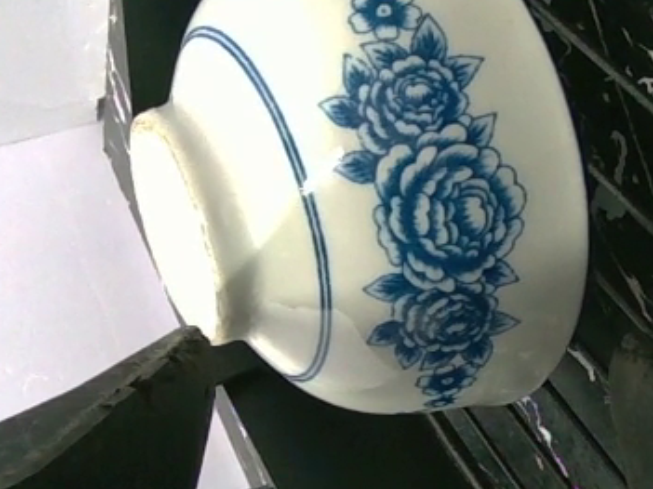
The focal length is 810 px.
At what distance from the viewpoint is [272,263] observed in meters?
0.14

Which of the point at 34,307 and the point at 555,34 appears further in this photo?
the point at 34,307

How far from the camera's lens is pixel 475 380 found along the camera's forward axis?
0.484ft

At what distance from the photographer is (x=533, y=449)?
227 mm

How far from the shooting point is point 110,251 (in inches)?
24.56

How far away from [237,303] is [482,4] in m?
0.07

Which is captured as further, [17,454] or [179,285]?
[179,285]

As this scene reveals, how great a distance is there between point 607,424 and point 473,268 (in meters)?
0.09

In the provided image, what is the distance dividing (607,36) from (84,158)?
551 mm

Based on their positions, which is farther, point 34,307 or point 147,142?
point 34,307

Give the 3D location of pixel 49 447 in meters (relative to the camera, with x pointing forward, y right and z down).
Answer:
(0.092, -0.030, 0.022)

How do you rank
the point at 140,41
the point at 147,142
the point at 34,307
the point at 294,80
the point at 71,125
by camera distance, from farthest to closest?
the point at 71,125, the point at 34,307, the point at 140,41, the point at 147,142, the point at 294,80

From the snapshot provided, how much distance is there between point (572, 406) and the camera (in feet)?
0.67

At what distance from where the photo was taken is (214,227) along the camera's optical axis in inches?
5.48

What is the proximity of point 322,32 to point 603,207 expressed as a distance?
0.257ft

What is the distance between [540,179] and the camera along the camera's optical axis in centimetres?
13.1

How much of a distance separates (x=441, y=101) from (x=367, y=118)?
1.2 cm

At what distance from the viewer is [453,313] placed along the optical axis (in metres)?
0.14

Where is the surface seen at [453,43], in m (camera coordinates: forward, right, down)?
(0.130, 0.021, -0.033)

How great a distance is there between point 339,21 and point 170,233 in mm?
54

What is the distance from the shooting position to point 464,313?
13.6 cm

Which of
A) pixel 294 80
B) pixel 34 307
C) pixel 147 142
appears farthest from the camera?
pixel 34 307

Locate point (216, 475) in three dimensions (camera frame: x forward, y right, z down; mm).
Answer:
(570, -74, 160)
